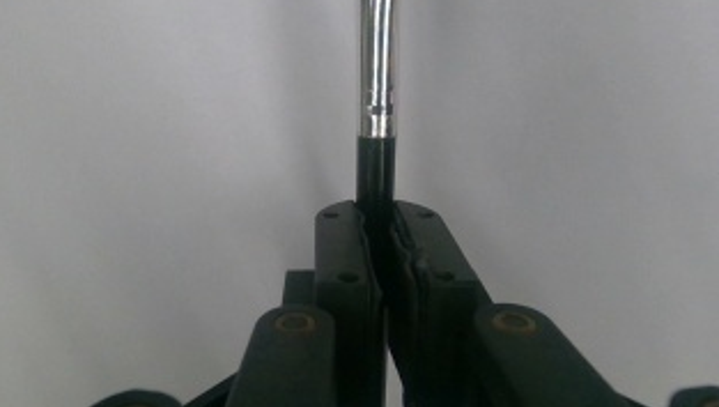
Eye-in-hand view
[request] Does the thin black brush located at (x=375, y=72) sit beyond the 3.7 cm mark from the camera?
a. No
b. Yes
[reply] b
[request] Estimate the distance that separates the surface at (x=233, y=293) and the thin black brush located at (x=375, y=72).
a. 8 cm
b. 16 cm
[reply] a
[request] What's the spatial distance between the surface at (x=591, y=325) and the surface at (x=524, y=247)?
a. 7 cm
b. 3 cm
[reply] b
[request] how far the surface at (x=540, y=70) from the surface at (x=214, y=79)
a. 4 cm
b. 13 cm
c. 8 cm
d. 6 cm
[reply] c
[request] i need the depth for the surface at (x=591, y=325)
a. 31 cm
b. 14 cm
c. 65 cm
[reply] b
[request] For the log: distance between the surface at (x=122, y=106) and the surface at (x=182, y=297)?
a. 5 cm
b. 3 cm
c. 10 cm
[reply] a
